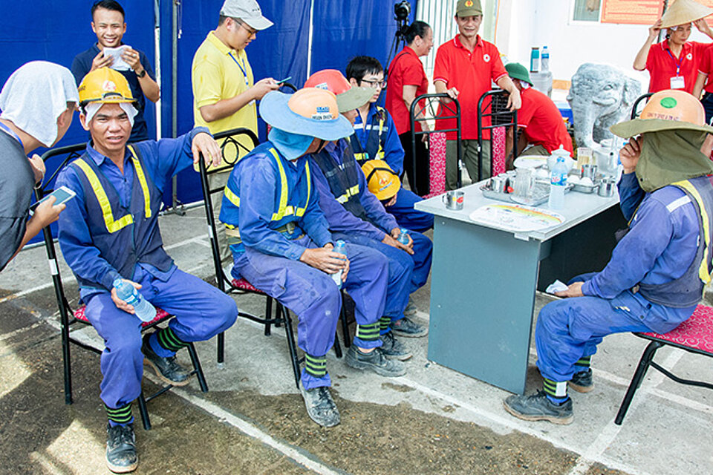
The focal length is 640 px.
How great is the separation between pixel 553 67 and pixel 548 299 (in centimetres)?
919

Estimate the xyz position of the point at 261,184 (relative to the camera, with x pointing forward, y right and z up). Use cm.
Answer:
(304, -45, 25)

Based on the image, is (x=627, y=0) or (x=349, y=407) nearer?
(x=349, y=407)

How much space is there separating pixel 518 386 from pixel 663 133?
54.5 inches

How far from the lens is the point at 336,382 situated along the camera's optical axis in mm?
3336

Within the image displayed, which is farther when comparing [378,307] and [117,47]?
[117,47]

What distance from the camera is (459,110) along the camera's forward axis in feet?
16.9

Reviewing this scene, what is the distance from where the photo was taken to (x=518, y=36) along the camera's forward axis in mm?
11898

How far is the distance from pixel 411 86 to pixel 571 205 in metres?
2.68

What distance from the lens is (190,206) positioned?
603cm

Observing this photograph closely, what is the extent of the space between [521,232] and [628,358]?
1243 millimetres

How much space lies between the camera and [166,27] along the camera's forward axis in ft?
17.5

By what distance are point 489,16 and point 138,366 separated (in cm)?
951

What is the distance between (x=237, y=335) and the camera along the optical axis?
3801mm

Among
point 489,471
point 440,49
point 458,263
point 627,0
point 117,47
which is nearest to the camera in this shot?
point 489,471

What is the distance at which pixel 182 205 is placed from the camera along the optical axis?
5879mm

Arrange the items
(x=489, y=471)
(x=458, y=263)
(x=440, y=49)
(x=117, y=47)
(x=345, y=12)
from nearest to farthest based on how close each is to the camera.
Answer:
(x=489, y=471) < (x=458, y=263) < (x=117, y=47) < (x=440, y=49) < (x=345, y=12)

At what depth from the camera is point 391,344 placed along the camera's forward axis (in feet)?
11.9

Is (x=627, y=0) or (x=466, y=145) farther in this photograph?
(x=627, y=0)

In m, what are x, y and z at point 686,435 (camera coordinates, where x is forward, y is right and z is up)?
(2.95, 1.51, -0.91)

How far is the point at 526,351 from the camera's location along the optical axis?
3.16 metres

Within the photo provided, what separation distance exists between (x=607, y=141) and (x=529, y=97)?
814mm

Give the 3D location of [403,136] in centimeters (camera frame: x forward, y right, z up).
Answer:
(598, 44, 94)
